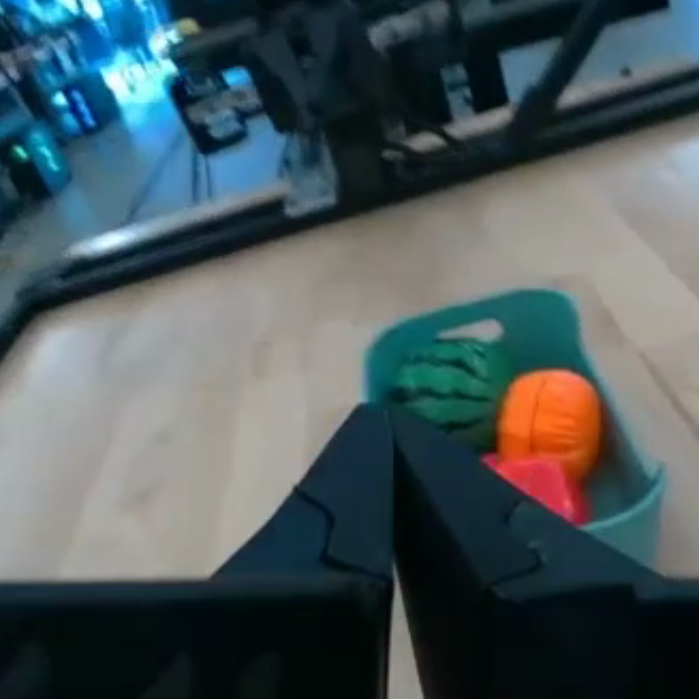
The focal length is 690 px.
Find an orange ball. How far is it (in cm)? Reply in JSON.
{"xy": [550, 409], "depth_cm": 28.1}
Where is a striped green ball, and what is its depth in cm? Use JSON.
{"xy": [456, 377], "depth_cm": 30.7}
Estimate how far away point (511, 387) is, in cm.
29.8
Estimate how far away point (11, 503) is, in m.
0.44
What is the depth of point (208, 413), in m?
0.45
